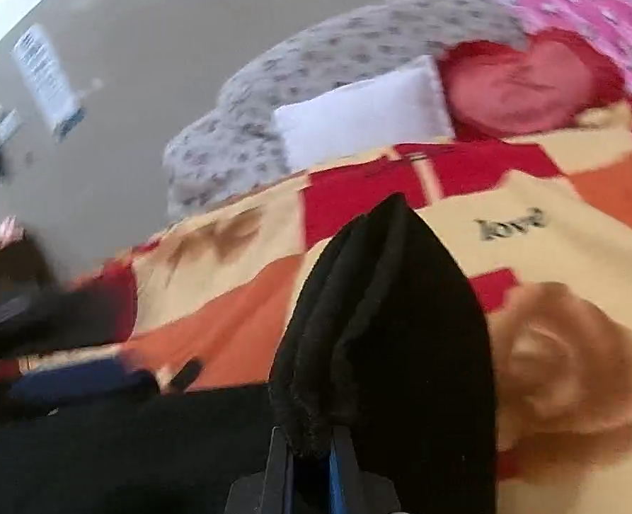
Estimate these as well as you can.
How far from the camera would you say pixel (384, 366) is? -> ~133 millimetres
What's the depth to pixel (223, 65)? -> ~1373 millimetres
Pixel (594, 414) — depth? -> ~148 millimetres
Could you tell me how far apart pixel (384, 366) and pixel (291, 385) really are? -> ~30 millimetres
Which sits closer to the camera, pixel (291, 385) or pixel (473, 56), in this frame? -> pixel (291, 385)
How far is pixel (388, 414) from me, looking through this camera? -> ~126 millimetres
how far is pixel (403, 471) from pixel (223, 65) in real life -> ~1487 millimetres
